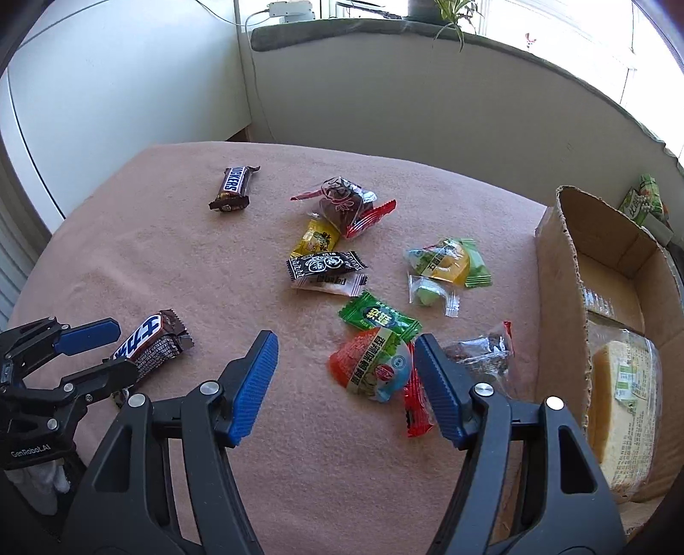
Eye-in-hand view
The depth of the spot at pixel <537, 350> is 5.6 inches.
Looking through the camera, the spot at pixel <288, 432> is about 4.7 inches away.
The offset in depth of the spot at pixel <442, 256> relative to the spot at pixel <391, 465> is 2.6 inches.
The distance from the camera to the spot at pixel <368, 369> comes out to 5.2 inches.
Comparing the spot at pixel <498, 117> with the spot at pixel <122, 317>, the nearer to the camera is the spot at pixel <122, 317>.
